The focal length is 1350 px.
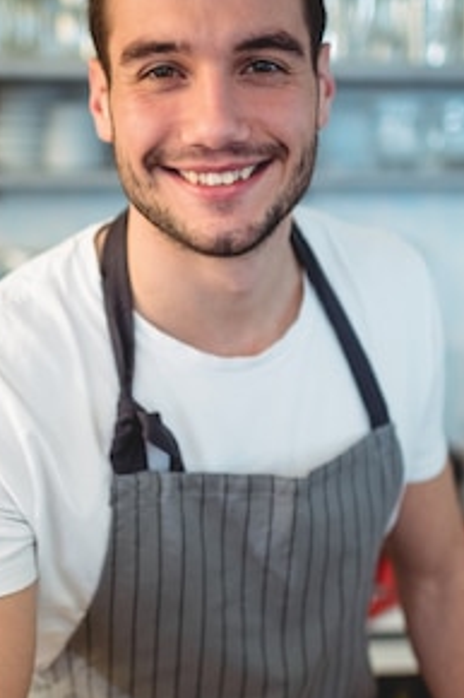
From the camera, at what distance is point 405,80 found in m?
2.71

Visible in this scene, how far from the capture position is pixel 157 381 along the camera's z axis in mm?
1450

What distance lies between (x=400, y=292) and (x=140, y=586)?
482mm

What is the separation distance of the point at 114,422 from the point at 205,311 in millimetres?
165

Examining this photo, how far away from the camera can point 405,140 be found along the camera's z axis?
2.94 m

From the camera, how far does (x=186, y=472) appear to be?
1.43 metres

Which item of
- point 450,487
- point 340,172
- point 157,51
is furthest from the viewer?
point 340,172

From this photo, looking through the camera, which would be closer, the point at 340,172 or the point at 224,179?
the point at 224,179

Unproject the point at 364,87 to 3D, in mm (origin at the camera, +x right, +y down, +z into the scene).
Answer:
(287, -563, 2969)

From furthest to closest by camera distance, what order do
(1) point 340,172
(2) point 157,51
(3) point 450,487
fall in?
1. (1) point 340,172
2. (3) point 450,487
3. (2) point 157,51

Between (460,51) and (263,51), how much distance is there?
146cm

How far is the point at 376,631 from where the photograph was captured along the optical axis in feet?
7.59

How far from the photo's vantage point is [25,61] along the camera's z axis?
8.71ft

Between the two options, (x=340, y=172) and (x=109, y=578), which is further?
(x=340, y=172)

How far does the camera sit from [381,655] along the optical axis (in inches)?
93.4

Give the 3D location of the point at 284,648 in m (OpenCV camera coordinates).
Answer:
(0.06, 0.33, 1.48)

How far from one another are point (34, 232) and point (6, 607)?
1876mm

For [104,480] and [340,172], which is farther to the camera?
[340,172]

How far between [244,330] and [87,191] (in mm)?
1562

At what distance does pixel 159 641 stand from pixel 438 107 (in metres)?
1.80

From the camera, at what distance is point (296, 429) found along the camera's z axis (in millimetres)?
1510

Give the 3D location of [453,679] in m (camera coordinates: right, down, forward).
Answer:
(0.26, 0.39, 1.55)

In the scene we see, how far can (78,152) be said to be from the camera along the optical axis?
9.83ft
